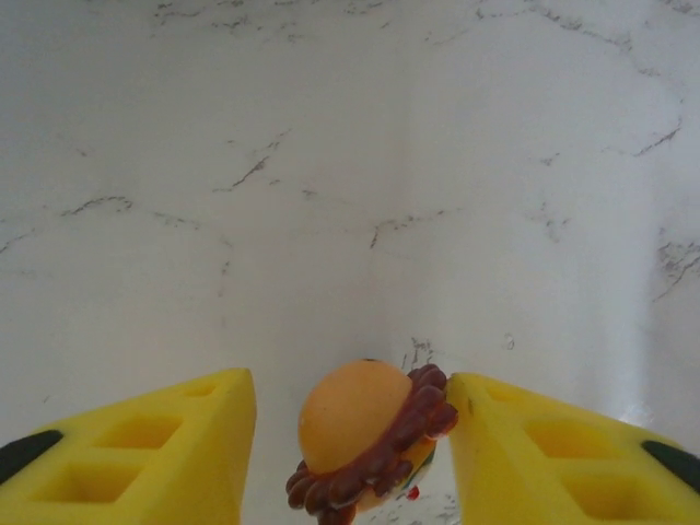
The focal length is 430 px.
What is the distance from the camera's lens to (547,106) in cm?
13.3

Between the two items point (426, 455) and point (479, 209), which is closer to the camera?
point (426, 455)

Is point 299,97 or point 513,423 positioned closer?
point 513,423

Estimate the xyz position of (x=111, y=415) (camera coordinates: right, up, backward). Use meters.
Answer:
(-0.040, -0.026, -0.071)

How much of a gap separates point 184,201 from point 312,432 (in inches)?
2.85

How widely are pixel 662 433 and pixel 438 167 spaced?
0.334 feet

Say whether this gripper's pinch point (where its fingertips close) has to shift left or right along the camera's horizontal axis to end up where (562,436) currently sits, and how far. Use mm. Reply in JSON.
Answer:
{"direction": "right", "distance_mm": 35}

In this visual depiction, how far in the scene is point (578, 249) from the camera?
0.13 meters

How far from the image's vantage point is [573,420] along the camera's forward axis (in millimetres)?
69

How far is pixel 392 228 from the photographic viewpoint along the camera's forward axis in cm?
12.3

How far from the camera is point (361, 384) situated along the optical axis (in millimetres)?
83

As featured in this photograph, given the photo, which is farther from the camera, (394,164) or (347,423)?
(394,164)

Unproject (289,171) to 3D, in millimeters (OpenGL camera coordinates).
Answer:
(-17, 26, -122)

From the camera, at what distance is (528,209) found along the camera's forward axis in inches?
5.04

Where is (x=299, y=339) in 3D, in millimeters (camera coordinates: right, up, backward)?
(-13, -22, -117)

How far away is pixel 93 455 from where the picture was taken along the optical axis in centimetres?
5.9

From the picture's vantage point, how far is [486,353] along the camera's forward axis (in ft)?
0.40

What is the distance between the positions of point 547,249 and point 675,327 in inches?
1.81

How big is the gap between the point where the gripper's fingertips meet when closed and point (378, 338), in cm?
2.6

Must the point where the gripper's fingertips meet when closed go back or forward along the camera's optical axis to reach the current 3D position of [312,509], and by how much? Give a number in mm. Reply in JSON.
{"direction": "back", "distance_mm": 22}

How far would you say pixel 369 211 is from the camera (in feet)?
0.40

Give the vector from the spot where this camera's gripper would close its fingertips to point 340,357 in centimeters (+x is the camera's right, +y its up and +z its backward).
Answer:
(-0.3, 0.3, -2.2)

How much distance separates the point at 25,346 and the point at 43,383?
0.035 feet

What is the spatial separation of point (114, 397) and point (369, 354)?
68mm

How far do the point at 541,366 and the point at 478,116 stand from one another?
3.02 inches
